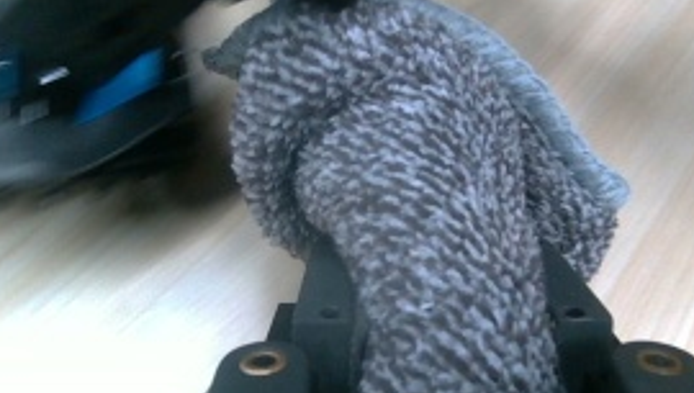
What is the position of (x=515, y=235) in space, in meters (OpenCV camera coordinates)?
(0.022, 0.005, 0.071)

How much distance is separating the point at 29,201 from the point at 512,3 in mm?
154

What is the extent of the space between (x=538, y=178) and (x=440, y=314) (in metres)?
0.041

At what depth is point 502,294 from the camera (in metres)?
0.064

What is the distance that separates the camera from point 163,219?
0.137 meters

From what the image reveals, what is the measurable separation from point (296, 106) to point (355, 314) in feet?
0.093

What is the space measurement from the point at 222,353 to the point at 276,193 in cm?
5.8

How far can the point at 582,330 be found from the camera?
0.216 feet

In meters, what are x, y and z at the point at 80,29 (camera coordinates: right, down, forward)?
(-0.045, -0.028, 0.098)

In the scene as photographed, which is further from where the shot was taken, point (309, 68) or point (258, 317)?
point (258, 317)

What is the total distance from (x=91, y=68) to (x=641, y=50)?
16.7 centimetres

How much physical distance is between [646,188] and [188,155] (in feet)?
0.422

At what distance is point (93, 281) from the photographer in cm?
12.8

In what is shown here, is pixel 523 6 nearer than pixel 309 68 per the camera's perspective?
No

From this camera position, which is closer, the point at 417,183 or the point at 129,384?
the point at 417,183

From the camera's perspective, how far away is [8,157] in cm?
10.4

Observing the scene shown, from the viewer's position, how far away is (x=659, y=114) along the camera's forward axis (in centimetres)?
17.3

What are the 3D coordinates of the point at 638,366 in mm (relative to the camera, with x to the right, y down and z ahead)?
(35, 20, 64)

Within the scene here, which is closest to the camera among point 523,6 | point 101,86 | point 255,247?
point 101,86

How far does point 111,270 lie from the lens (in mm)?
129

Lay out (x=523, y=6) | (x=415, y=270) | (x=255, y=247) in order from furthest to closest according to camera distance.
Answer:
(x=523, y=6) > (x=255, y=247) > (x=415, y=270)

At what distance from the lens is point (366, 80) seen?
0.075 meters

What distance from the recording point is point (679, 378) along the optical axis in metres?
0.062
